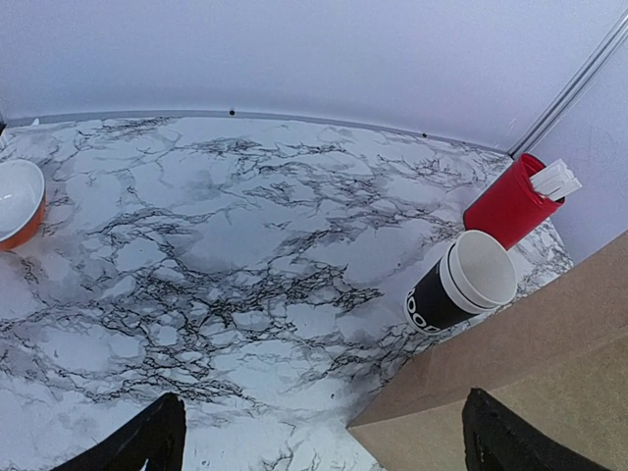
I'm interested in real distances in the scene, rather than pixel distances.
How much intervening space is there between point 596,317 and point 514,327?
79 mm

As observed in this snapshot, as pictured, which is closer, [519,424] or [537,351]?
[519,424]

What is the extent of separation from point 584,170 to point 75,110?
1.08 m

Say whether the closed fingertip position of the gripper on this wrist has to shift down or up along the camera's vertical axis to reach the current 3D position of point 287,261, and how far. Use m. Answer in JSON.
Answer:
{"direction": "up", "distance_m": 0.030}

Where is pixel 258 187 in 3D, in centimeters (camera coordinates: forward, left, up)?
(43.3, 8.2, 7.2)

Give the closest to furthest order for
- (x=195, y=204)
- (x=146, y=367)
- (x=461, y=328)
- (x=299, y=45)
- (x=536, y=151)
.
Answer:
(x=146, y=367)
(x=195, y=204)
(x=461, y=328)
(x=299, y=45)
(x=536, y=151)

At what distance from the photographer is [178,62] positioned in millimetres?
417

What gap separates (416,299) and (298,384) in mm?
163

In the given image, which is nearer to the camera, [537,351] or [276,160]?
[537,351]

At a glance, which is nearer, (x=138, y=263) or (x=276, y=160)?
(x=138, y=263)

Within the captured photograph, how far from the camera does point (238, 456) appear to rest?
10.05 inches

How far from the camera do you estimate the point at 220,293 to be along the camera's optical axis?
1.109 ft

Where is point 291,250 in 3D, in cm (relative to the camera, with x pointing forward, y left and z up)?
(39.6, 3.4, -1.0)

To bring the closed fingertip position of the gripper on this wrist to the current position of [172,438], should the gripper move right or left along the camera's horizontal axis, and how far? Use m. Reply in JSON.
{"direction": "left", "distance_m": 0.046}

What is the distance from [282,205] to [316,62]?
0.25 metres

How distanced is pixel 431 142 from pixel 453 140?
8.9 centimetres

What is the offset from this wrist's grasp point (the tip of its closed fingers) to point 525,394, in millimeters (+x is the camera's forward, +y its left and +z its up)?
(47, -108, -28)

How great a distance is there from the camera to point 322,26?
431 mm

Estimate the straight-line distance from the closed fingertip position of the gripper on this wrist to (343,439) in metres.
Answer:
0.25

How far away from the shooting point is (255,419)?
0.917ft

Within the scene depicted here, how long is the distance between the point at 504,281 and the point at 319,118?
423mm

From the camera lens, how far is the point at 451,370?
231 millimetres

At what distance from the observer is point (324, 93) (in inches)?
21.40

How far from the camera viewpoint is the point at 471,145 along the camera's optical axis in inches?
28.01

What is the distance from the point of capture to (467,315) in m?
0.32

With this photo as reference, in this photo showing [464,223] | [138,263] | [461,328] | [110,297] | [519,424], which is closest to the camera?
[519,424]

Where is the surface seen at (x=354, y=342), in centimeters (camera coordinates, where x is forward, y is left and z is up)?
(35.7, -3.9, -11.2)
